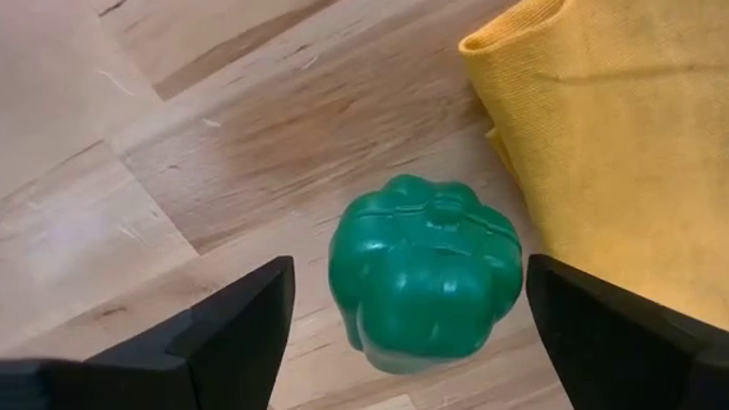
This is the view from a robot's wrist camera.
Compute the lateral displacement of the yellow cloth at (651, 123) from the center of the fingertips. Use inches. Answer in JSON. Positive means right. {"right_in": 2.2}
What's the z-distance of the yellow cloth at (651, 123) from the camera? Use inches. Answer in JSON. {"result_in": 4.0}
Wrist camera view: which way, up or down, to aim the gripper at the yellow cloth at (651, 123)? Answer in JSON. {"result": "up"}
